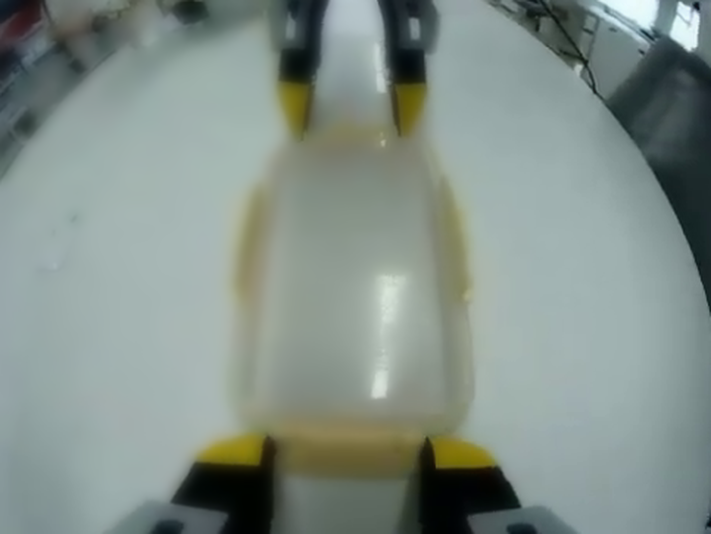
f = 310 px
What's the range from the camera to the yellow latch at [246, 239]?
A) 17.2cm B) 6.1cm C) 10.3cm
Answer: A
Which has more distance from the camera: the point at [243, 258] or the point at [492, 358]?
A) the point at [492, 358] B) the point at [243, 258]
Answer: B
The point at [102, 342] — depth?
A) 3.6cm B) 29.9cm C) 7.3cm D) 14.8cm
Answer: D
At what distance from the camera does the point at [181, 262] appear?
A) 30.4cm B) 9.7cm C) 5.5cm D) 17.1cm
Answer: D
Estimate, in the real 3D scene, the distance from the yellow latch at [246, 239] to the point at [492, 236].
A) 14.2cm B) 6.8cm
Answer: A
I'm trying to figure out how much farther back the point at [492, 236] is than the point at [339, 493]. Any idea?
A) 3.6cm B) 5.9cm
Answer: B
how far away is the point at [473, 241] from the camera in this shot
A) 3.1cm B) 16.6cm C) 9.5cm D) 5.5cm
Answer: B
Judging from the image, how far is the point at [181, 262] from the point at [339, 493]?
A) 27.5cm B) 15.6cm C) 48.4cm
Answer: B
